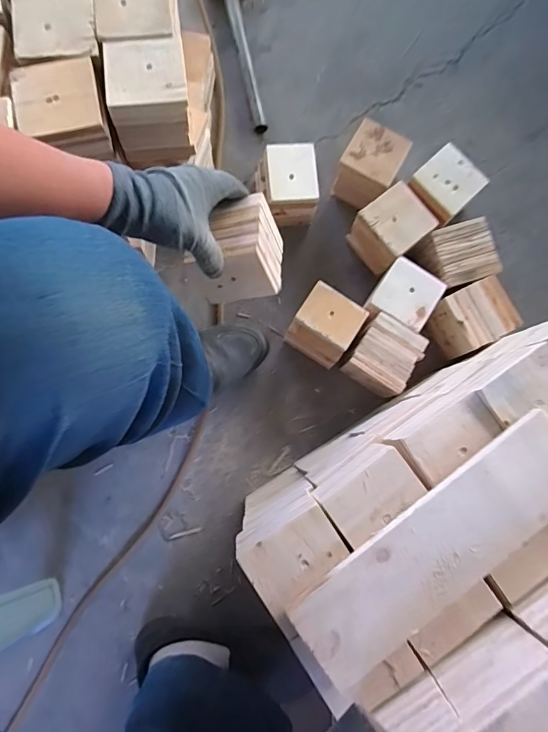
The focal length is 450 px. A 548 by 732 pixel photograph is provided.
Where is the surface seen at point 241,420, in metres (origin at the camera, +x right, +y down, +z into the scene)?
(-0.052, 0.087, 0.721)

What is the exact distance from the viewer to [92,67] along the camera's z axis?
51.5cm

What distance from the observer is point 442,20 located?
2.837 ft

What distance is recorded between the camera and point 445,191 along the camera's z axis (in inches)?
28.15

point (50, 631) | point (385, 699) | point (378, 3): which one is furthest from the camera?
point (378, 3)

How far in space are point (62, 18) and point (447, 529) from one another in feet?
2.230

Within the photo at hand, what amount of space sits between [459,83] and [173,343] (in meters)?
0.831

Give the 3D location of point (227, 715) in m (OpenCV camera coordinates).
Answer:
(-0.052, 0.392, 0.509)

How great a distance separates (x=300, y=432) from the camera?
0.723 m

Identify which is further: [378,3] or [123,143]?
[378,3]

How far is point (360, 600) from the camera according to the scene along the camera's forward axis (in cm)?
40.4

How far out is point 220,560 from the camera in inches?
27.39

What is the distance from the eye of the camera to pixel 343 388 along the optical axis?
73.9 cm

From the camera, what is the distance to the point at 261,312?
2.492ft

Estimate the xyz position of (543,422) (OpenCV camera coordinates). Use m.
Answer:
(0.257, 0.054, 0.431)

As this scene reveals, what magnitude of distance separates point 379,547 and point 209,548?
365mm

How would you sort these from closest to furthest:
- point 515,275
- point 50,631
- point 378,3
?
point 50,631, point 515,275, point 378,3

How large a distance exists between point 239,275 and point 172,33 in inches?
11.38

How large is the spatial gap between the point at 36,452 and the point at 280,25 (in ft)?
2.979

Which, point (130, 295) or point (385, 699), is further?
point (385, 699)

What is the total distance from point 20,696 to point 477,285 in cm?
89.9

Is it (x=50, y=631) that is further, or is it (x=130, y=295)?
(x=50, y=631)

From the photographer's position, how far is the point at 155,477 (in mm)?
707
